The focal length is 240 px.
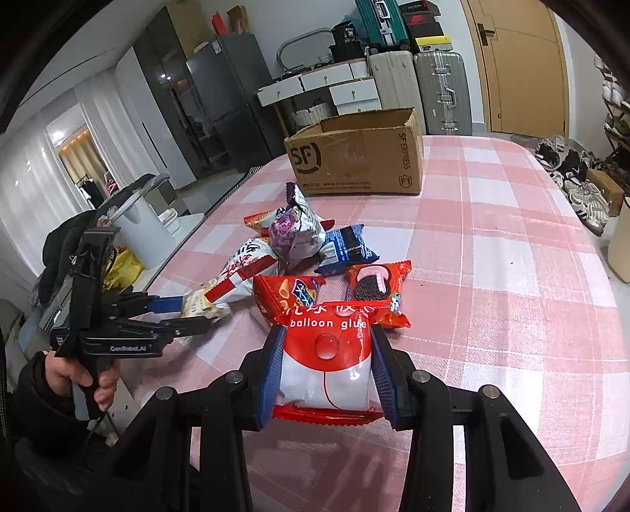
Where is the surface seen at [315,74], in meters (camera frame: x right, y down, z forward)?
(-0.078, -1.546, 1.419)

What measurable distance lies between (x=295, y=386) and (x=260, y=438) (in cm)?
11.4

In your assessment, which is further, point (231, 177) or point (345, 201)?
point (231, 177)

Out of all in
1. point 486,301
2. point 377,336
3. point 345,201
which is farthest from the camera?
point 345,201

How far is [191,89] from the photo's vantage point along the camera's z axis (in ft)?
5.637

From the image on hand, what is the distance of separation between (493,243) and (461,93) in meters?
1.743

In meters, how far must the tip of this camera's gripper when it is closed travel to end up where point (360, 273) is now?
0.096

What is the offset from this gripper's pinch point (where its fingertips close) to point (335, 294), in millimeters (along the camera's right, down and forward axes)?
(8, -14, 115)

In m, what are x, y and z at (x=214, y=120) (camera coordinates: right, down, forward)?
(-1.145, -1.561, 1.930)

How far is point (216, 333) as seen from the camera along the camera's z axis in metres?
0.256

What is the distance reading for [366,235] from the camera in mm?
296

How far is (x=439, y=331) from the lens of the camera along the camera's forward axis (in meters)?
0.185

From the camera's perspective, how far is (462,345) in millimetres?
169

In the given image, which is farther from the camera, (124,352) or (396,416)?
(124,352)

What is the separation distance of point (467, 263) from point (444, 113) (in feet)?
5.762

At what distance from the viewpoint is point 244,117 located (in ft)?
6.035

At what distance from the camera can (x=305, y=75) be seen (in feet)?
4.711

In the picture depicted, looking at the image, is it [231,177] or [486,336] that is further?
[231,177]

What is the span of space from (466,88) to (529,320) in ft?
6.080

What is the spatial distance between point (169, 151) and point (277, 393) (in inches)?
138.04

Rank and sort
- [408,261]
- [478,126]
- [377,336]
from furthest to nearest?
1. [478,126]
2. [408,261]
3. [377,336]

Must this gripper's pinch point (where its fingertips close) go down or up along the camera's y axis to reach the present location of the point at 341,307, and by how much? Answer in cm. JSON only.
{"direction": "up", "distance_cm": 1.9}

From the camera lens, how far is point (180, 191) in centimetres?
290.5

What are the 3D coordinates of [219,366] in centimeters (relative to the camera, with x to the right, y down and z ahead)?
(-11.1, 9.8, 22.2)

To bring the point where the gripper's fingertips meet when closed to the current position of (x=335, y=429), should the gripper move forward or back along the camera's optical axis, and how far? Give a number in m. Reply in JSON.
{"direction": "forward", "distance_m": 0.025}

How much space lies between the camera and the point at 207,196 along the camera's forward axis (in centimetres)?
228.1

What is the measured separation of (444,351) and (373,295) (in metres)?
0.075
